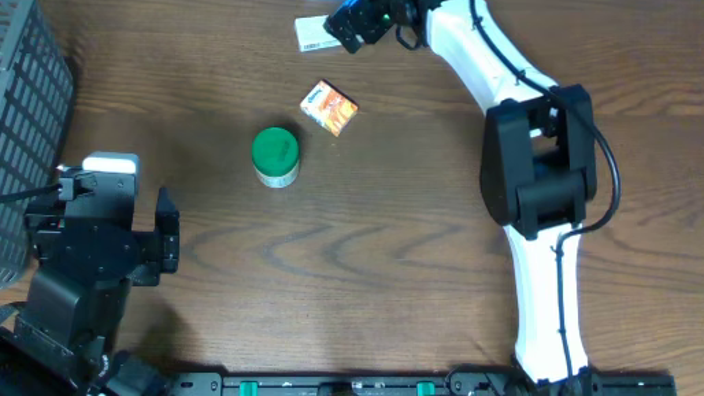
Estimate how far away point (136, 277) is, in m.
0.56
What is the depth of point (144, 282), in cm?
57.0
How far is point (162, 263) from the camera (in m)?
0.59
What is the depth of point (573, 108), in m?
0.56
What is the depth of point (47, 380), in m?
0.43
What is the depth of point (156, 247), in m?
0.54
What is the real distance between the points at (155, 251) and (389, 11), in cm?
46.0
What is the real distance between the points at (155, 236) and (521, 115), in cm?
33.8
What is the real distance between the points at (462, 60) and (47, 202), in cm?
42.8
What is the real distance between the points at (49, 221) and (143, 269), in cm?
9.0
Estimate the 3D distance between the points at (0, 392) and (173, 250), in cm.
19.9
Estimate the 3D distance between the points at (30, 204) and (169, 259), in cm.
13.0
